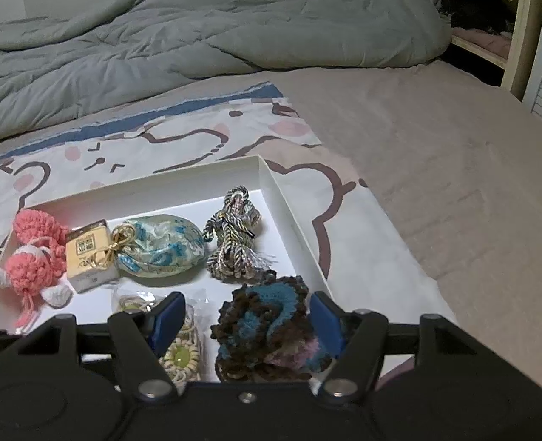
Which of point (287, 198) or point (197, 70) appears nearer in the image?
point (287, 198)

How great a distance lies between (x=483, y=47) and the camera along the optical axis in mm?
723

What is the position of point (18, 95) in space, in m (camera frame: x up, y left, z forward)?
(0.304, 0.604, 0.540)

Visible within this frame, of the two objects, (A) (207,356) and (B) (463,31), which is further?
(B) (463,31)

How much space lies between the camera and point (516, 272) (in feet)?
0.99

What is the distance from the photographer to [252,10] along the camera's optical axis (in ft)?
2.51

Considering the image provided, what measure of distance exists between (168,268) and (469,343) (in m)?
0.25

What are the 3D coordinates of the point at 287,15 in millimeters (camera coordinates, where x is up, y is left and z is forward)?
(574, -55, 753)

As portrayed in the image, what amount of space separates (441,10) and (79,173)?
125.7 cm

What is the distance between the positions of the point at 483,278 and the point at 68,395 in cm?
38.8

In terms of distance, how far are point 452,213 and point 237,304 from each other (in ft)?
1.05

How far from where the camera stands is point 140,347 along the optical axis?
0.228 feet

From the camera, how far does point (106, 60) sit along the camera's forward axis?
0.61m

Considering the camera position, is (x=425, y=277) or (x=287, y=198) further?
(x=287, y=198)

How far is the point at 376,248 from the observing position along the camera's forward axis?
0.994ft

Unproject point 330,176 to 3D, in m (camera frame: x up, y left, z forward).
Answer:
(0.052, -0.070, 0.368)

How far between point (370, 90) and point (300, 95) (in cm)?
17.3

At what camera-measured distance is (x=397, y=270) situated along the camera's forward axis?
0.28 m

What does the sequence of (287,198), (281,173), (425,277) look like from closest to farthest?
1. (425,277)
2. (287,198)
3. (281,173)

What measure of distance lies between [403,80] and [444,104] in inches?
5.63

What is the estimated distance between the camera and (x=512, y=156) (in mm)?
472

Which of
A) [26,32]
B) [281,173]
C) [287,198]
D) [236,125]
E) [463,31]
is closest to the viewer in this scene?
[287,198]

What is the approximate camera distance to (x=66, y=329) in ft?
0.24
